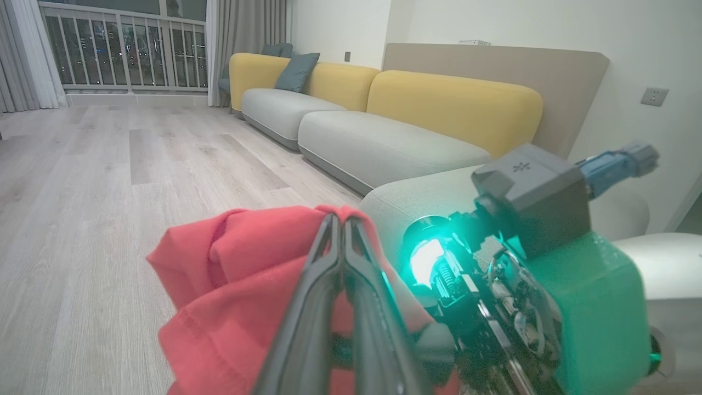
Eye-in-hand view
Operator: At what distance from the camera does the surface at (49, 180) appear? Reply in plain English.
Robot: Close to 1.31 meters.
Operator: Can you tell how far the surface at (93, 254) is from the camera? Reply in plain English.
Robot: It's 0.89 meters away.
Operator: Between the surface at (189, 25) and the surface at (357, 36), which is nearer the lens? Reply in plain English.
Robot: That would be the surface at (357, 36).
